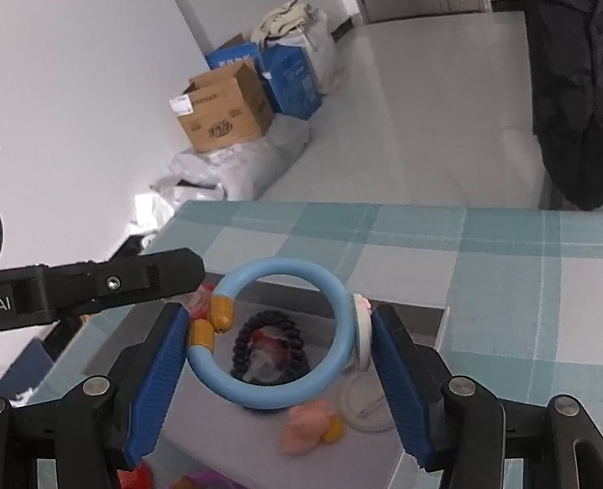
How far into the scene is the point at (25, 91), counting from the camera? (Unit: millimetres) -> 757 mm
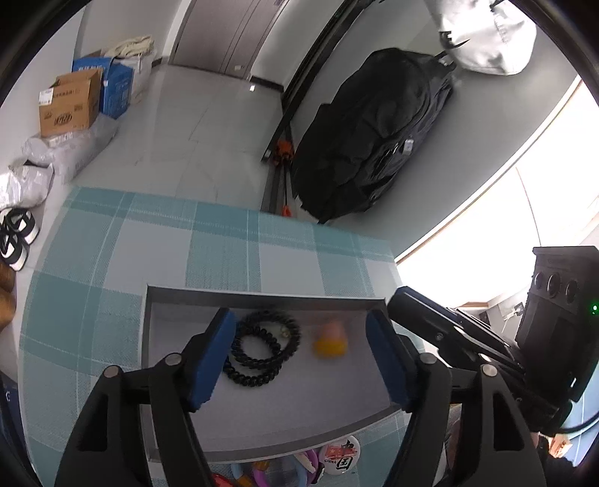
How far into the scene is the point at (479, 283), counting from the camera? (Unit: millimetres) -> 736 mm
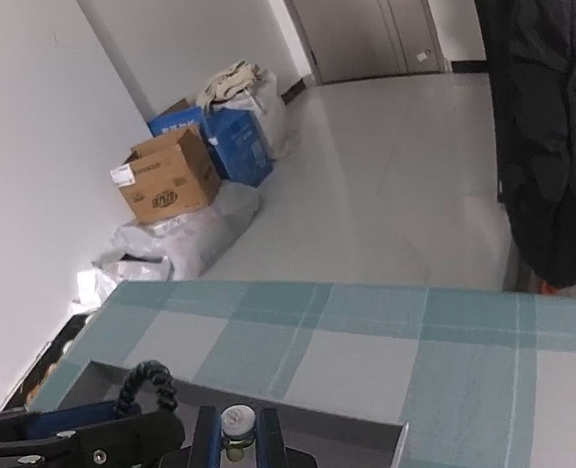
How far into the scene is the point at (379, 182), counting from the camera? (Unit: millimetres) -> 1236 mm
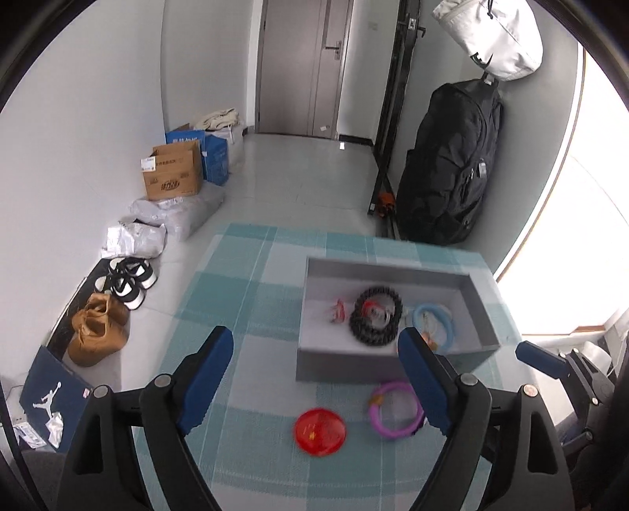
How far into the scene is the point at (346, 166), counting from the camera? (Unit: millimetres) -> 1717 mm
